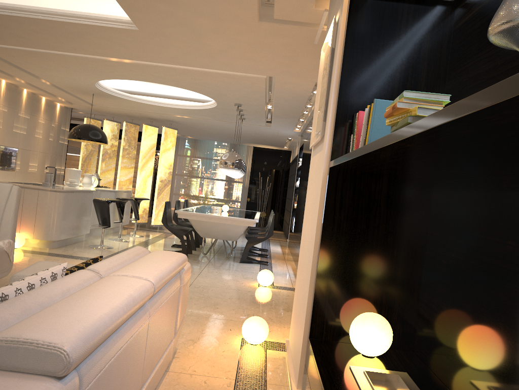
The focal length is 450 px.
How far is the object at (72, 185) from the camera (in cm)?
795.1
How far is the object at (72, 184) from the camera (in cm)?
795.1
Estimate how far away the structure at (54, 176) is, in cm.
711.4
